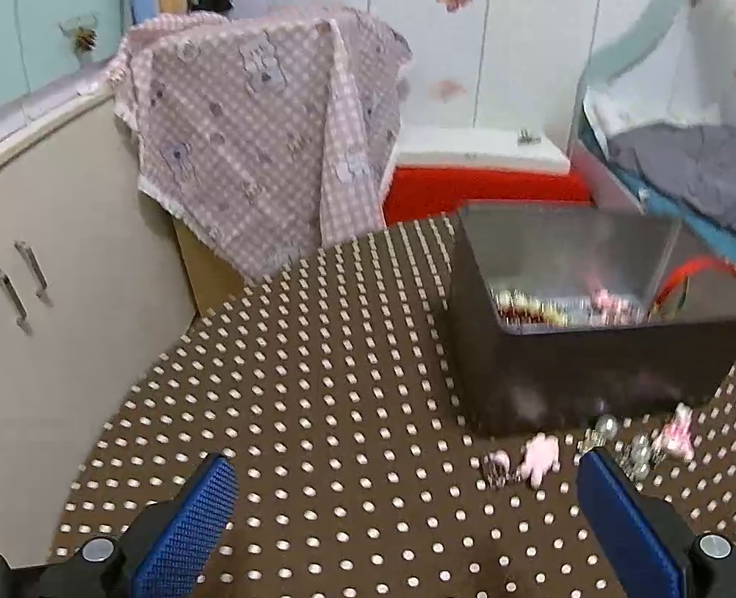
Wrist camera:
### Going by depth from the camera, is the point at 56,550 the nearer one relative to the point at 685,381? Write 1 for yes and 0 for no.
1

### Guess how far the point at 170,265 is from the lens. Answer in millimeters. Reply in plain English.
Depth: 1074 mm.

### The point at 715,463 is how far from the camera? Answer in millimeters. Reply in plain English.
It's roughly 166 mm from the lens.

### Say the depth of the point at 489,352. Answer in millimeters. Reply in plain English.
I'd estimate 168 mm.

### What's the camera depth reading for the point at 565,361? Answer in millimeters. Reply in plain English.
That's 162 mm.

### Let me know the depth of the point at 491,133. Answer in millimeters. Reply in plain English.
The camera is 1493 mm from the point at 491,133.

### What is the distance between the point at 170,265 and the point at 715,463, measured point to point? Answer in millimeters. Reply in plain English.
It comes to 1142 mm.

